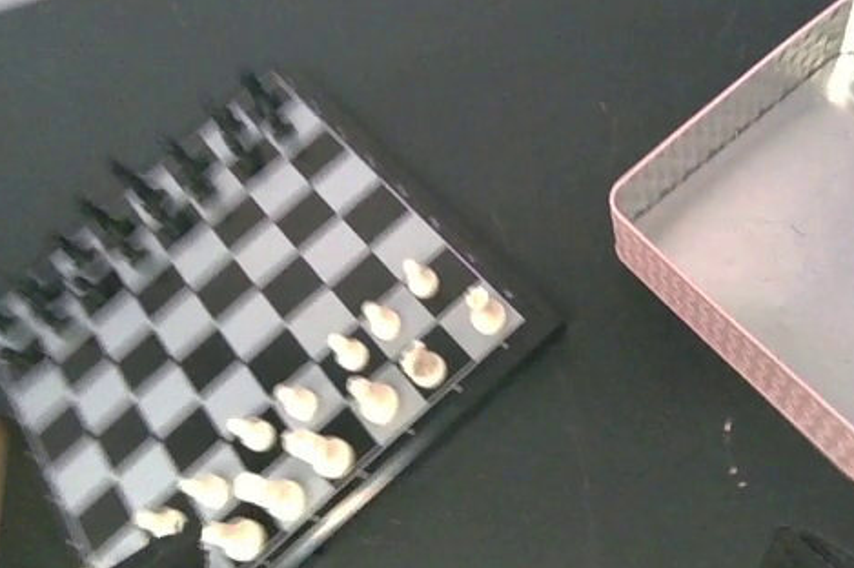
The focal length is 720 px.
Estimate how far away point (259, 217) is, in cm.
43.2
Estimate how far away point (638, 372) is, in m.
0.351
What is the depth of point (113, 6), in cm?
58.4
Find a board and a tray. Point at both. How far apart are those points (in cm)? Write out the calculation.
Board: pixel (201, 292), depth ≈ 42.2 cm
Tray: pixel (847, 221), depth ≈ 34.9 cm
Offset in the image plane ≈ 34.7 cm
Depth offset = 42.2 − 34.9 = 7.3 cm
Distance = √(offset in the image plane² + depth offset²) = √(34.7² + 7.3²) = 35.5 cm
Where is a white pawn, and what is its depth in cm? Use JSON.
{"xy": [487, 312], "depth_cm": 34.8}
